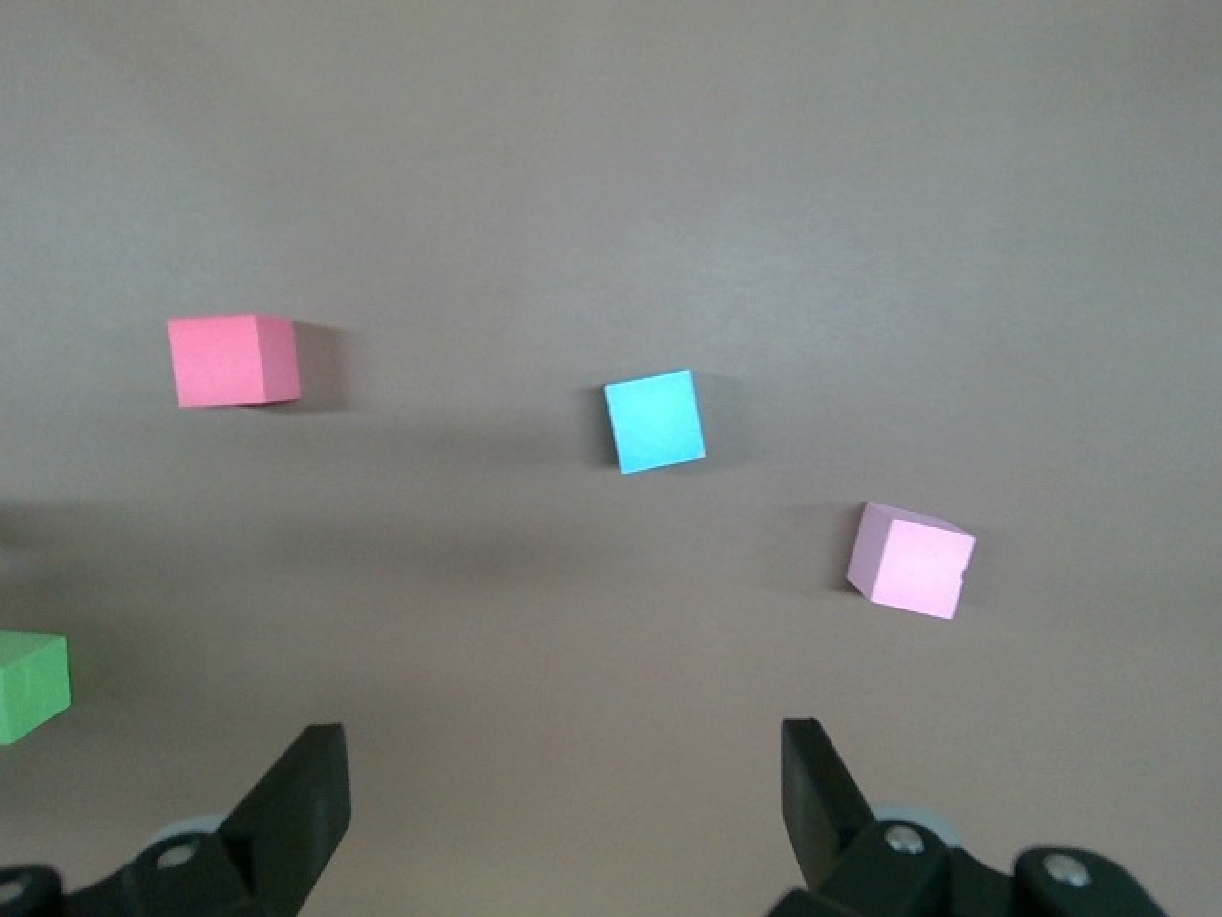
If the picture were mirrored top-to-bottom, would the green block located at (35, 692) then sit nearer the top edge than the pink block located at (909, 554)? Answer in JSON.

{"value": "yes"}

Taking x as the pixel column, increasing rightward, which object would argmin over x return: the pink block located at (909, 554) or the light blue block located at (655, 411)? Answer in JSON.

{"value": "the light blue block"}

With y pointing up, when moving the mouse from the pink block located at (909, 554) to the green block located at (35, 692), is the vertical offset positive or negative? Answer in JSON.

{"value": "negative"}

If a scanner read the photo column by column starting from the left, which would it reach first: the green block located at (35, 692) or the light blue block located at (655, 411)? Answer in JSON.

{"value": "the green block"}

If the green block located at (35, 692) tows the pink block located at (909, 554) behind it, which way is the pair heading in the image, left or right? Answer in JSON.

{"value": "left"}

